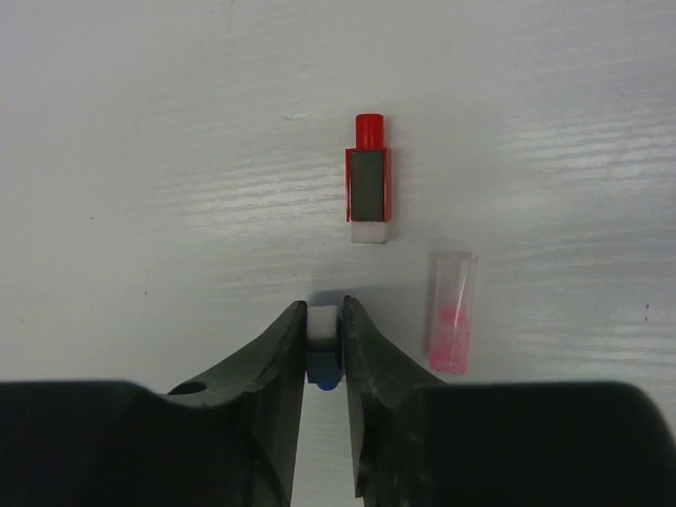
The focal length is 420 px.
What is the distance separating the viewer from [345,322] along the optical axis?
120 millimetres

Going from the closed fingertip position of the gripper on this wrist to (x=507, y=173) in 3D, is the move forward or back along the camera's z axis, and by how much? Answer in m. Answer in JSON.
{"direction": "back", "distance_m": 0.020}

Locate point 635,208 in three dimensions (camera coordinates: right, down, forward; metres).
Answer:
(0.088, -0.014, 0.122)

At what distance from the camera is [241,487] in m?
0.062

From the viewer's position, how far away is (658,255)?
123mm

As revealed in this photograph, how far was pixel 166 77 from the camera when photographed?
0.494ft

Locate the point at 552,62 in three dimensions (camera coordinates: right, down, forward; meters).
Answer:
(0.062, -0.057, 0.121)

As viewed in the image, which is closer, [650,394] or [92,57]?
[650,394]

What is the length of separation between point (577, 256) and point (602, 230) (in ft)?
0.034

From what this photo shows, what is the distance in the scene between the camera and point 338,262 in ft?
0.484

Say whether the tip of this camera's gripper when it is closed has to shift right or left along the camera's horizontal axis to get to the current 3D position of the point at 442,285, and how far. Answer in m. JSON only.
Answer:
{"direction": "right", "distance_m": 0.039}

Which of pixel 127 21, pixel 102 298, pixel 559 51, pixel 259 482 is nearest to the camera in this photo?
pixel 259 482

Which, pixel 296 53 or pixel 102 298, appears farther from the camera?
pixel 102 298

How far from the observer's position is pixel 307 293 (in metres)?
0.152

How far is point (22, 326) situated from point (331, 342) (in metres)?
0.155

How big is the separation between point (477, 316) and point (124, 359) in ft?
0.481

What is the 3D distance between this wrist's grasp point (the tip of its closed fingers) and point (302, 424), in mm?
49

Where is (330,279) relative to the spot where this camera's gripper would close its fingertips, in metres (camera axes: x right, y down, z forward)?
(0.002, -0.011, 0.000)

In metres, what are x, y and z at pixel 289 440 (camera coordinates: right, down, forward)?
(-0.012, 0.043, 0.097)

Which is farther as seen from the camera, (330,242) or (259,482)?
(330,242)

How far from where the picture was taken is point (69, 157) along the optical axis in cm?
16.7

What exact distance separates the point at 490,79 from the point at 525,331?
0.080 metres

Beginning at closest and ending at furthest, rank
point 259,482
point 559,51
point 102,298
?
point 259,482, point 559,51, point 102,298

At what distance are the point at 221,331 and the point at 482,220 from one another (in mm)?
106

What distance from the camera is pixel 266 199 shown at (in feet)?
0.491

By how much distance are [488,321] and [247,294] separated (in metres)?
0.087

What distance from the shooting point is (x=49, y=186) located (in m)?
0.172
